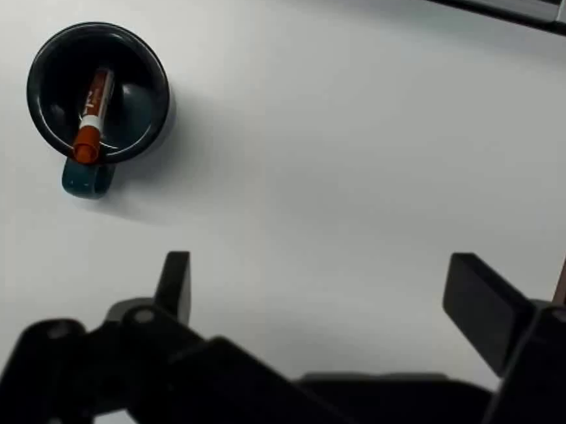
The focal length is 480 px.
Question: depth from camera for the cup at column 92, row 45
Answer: 36.6 centimeters

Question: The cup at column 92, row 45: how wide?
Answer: 10.2 centimeters

